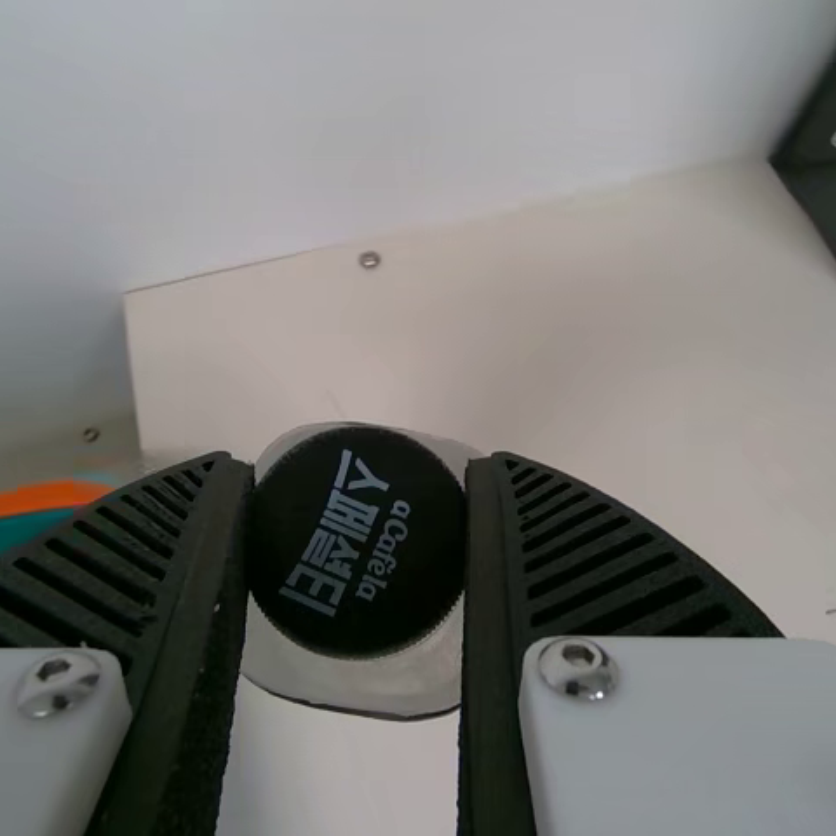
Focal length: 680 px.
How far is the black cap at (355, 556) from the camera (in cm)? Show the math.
Actual span ≈ 3.7 cm
Edge pixels: (355, 427), (355, 655)
Span in the image = 655 - 427 = 228 px
Depth = focal length * actual span / span in the image = 680 * 3.7 / 228 = 11.0 cm
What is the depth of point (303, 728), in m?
0.351
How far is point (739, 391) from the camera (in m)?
0.431
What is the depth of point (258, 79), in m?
0.347
